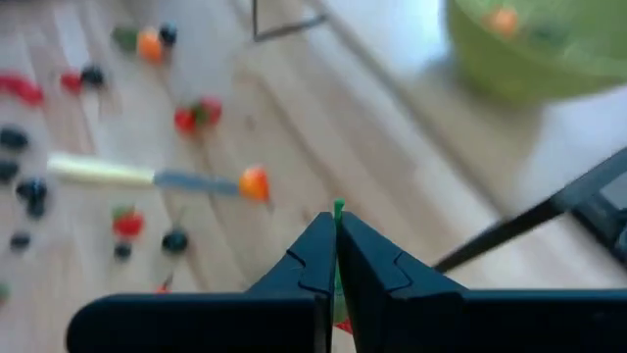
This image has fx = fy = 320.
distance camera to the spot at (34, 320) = 27cm.
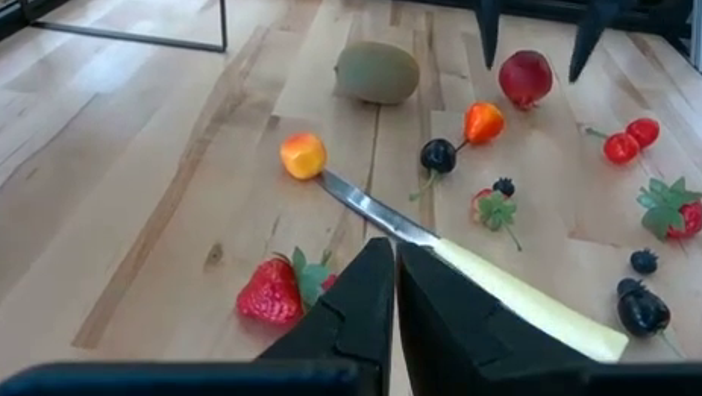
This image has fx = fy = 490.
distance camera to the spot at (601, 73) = 53cm.
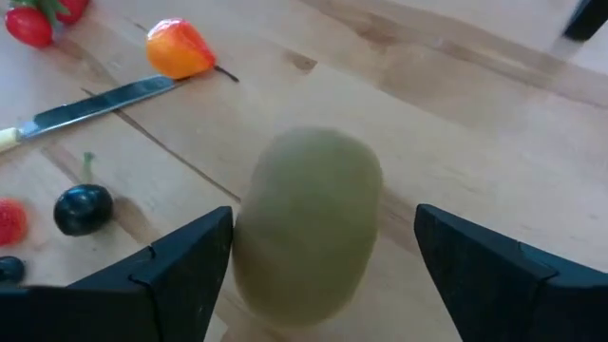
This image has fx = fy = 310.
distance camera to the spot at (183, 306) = 7cm.
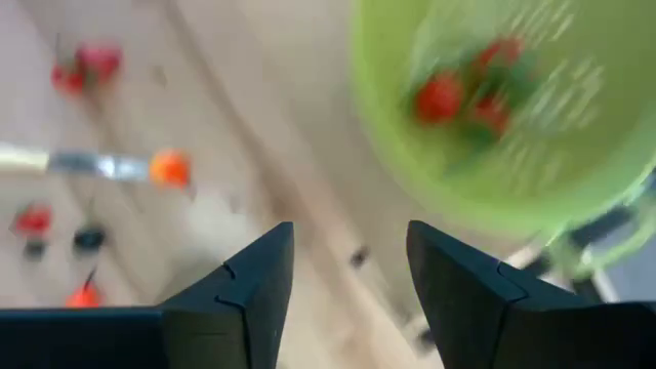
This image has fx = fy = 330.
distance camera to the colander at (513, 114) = 19cm.
